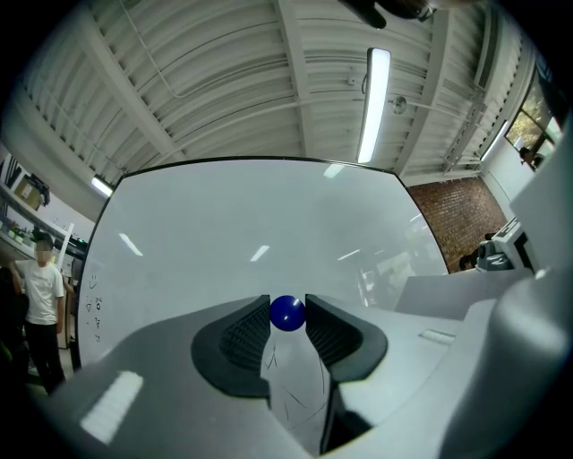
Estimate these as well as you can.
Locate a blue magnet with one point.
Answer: (287, 312)
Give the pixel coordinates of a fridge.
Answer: Not found.
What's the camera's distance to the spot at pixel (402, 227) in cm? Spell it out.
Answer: Thirty-five centimetres.
